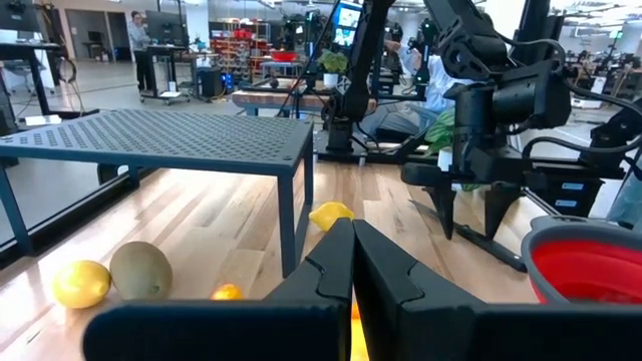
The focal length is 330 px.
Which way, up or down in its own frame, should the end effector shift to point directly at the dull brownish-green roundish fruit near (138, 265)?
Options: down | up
down
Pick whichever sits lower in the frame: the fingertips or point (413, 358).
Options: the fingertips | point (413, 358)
point (413, 358)
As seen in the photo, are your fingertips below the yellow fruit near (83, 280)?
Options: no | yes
no
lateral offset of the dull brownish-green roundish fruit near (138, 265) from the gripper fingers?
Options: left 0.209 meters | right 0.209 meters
left 0.209 meters
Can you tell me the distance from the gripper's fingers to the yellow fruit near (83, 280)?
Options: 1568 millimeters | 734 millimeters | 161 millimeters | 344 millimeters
344 millimeters
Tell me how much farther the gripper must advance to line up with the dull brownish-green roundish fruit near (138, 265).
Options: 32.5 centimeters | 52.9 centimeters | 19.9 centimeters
19.9 centimeters
